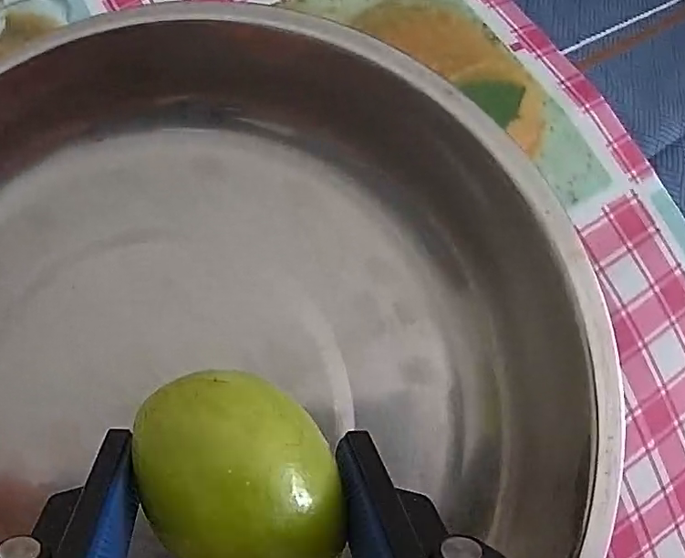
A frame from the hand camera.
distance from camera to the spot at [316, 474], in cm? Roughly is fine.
10 cm
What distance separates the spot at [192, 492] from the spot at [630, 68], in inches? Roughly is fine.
8 in
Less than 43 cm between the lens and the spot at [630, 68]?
yes
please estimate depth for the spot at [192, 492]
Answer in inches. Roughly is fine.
4 in
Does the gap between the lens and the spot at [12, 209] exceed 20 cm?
no
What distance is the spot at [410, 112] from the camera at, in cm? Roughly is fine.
14 cm
